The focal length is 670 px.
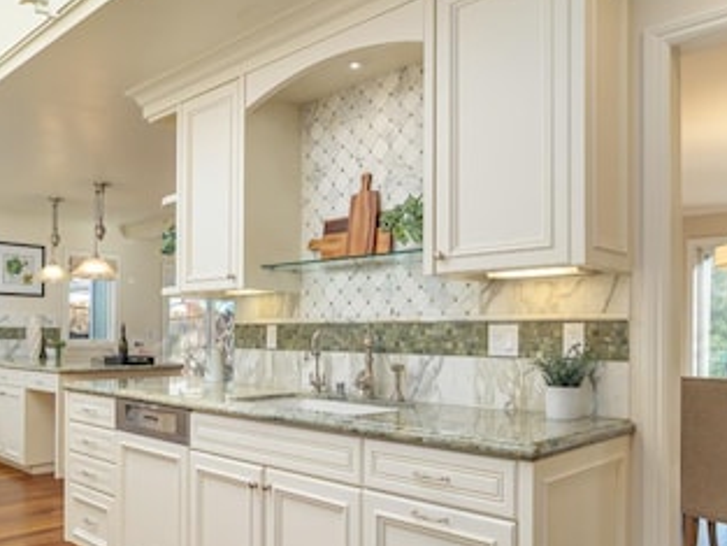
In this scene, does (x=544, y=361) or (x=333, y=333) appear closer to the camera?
(x=544, y=361)

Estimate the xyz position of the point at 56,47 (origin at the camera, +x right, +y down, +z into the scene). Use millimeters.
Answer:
(-1336, -971, 2864)

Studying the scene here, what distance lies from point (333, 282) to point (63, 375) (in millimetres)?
2847

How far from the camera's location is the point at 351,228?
2791mm

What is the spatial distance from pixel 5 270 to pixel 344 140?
4.97 m

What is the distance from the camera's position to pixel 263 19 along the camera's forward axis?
2.71 metres

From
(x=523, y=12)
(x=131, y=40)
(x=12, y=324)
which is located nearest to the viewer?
(x=523, y=12)

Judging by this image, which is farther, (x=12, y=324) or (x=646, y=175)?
(x=12, y=324)

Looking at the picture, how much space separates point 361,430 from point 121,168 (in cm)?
374

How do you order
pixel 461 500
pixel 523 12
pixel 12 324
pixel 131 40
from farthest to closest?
pixel 12 324, pixel 131 40, pixel 523 12, pixel 461 500

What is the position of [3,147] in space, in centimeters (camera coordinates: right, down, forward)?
(-240, -83, 432)

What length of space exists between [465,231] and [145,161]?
331 centimetres

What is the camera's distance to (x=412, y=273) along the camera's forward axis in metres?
2.74

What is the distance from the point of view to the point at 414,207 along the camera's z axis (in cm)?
259

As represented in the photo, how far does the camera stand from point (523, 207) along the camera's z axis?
2029 millimetres

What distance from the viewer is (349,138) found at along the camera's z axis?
3.01 m

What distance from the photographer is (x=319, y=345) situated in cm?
297

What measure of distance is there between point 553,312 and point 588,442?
22.3 inches

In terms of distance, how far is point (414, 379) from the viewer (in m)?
2.64

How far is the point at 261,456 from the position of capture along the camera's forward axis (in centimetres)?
224

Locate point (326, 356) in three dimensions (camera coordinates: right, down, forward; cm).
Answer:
(-17, 38, 296)

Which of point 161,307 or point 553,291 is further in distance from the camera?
point 161,307

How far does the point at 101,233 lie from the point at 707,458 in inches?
181
